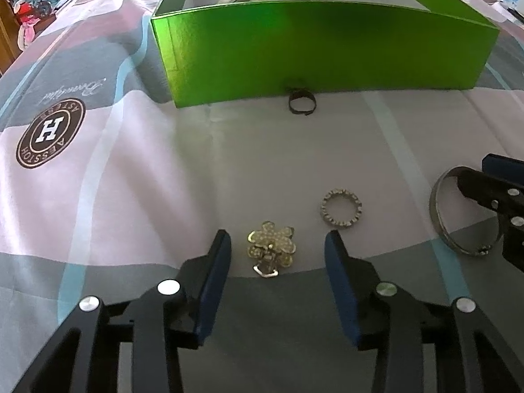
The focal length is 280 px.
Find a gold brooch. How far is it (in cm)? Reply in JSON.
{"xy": [272, 247], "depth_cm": 12.0}
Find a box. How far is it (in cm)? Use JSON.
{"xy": [339, 23], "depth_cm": 15.1}
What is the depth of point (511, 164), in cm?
12.8
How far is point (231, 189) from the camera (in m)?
0.148
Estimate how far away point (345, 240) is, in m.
0.131
